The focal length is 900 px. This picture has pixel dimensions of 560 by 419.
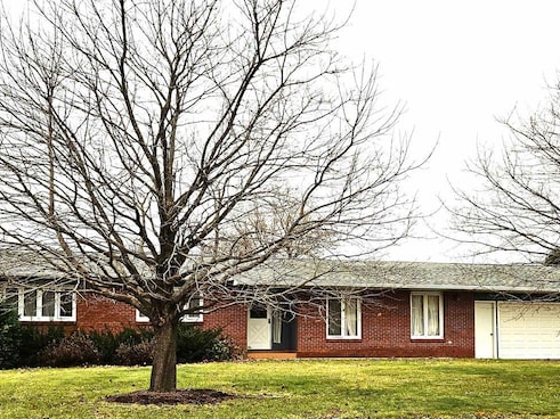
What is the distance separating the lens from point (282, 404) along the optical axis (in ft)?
56.3

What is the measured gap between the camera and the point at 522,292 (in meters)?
32.9

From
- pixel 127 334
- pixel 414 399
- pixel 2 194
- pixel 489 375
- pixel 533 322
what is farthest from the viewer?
pixel 533 322

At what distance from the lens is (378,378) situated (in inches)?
919

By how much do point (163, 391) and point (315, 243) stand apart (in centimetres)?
434

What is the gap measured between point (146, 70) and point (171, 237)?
3.22 m

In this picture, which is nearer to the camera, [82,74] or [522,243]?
[82,74]

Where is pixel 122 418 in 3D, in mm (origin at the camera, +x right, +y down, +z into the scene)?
(-2614, 3476, 14948)

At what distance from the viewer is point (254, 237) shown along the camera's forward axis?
1717 cm

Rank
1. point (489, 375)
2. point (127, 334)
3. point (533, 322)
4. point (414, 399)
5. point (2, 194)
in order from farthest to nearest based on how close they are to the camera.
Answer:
point (533, 322), point (127, 334), point (489, 375), point (414, 399), point (2, 194)

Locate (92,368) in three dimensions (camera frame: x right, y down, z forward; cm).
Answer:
(-559, 476, 2691)

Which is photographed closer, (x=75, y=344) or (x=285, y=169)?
(x=285, y=169)

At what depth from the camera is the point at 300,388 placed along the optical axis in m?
20.4

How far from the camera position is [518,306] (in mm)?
34762

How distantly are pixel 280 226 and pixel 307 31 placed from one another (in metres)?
3.94

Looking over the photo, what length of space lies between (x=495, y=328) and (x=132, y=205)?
2159cm

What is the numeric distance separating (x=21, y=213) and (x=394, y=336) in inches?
795

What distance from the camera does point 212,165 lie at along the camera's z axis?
55.1 ft

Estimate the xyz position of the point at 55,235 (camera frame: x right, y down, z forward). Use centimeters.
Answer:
(-406, 46, 1626)

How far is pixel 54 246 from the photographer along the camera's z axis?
1660 cm

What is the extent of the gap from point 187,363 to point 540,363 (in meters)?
11.6

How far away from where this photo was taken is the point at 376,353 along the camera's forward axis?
33.1 meters

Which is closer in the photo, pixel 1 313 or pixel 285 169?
pixel 285 169
